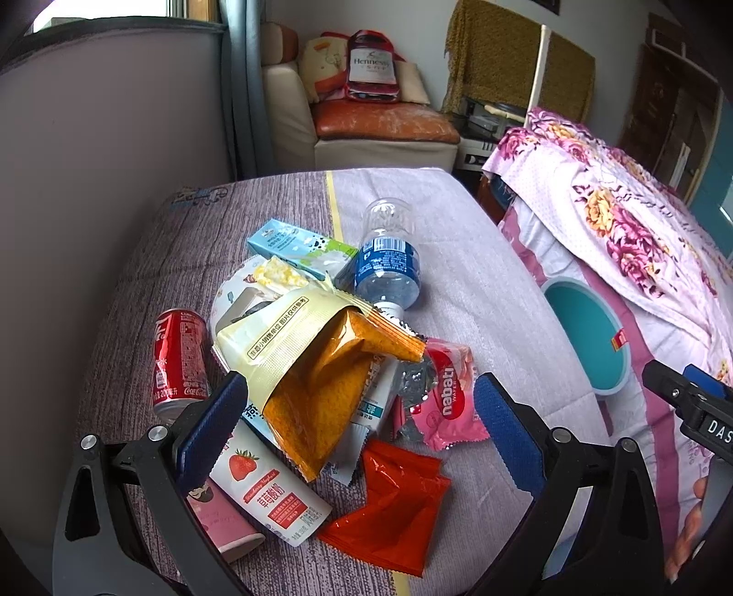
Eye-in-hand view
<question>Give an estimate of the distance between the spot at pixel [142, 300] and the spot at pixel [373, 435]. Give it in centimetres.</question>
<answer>32.1 centimeters</answer>
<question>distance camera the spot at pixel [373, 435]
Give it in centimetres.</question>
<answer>17.2 centimeters</answer>
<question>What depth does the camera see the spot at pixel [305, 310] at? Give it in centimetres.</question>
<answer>14.8 centimeters</answer>
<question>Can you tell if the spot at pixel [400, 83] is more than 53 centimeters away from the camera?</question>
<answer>yes</answer>
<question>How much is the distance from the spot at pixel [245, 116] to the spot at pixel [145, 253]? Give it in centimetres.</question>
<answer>80.2 centimeters</answer>
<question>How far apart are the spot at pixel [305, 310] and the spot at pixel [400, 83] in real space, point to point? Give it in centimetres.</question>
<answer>157.5 centimeters</answer>
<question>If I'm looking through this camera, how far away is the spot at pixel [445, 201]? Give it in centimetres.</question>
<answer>44.2 centimeters</answer>
